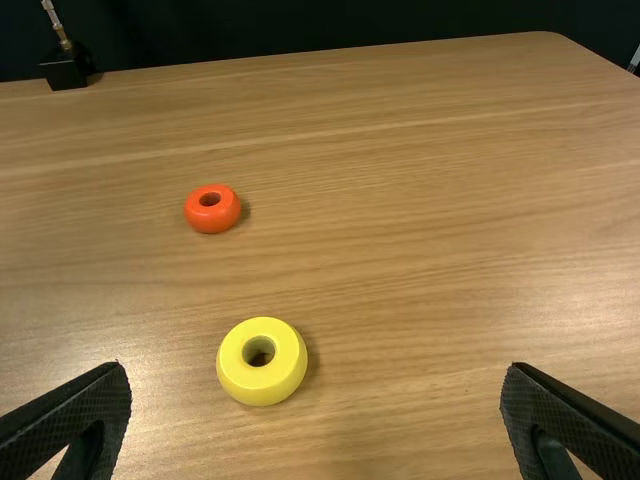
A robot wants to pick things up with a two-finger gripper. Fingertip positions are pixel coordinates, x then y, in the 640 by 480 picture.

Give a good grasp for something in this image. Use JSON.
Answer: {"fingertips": [[173, 225], [254, 204]]}

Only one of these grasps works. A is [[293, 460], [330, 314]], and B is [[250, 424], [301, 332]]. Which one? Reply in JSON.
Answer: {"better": "B", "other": "slips"}

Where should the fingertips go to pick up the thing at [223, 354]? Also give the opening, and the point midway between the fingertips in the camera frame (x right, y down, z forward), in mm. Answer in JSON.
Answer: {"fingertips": [[201, 390], [324, 349]], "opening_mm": 70, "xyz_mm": [-27, 71, 215]}

